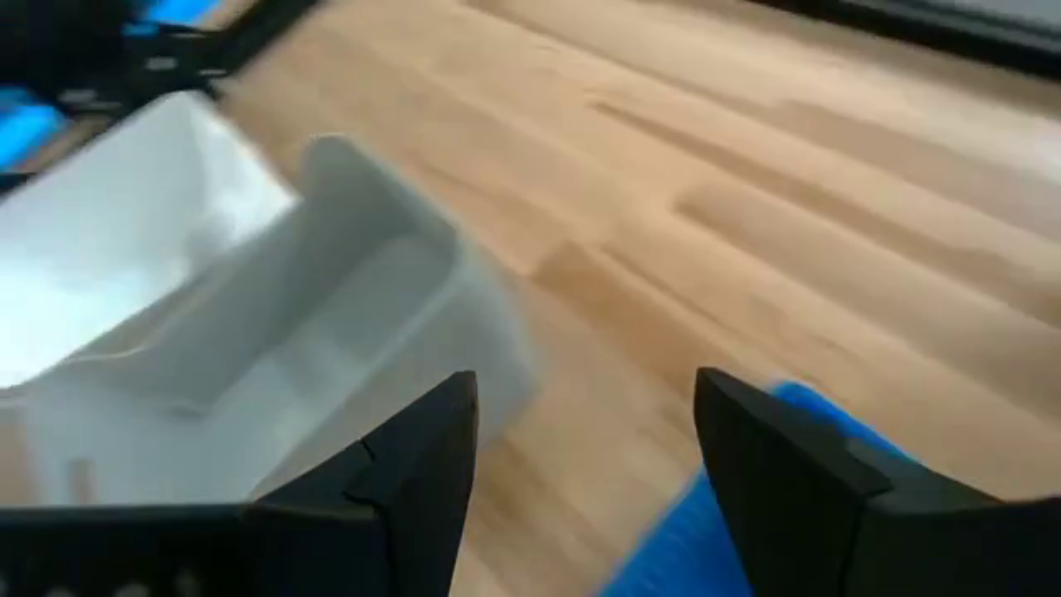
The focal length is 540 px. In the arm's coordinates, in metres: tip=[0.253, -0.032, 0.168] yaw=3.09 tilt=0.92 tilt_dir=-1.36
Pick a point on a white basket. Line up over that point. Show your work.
White basket: pixel (274, 357)
Going straight down, the gripper lands at: (672, 501)
Gap right in the image ≈ -0.232 m
Gap up in the image ≈ 0.095 m
Image right, in the arm's axes = (cos(yaw), sin(yaw)) = (cos(3.09), sin(3.09)) = (-0.999, 0.052)
Image up, in the arm's axes = (-sin(yaw), cos(yaw)) = (-0.052, -0.999)
Move = gap right × image right + gap up × image up = -0.232 × (-0.999, 0.052) + 0.095 × (-0.052, -0.999) = (0.227, -0.107) m
New position = tip + move = (0.253, -0.032) + (0.227, -0.107) = (0.480, -0.139) m
Distance to move = √(0.227² + (-0.107)²) = 0.251 m
Lined up to begin with (within 0.02 m)? 0.251 ≥ 0.02, so no
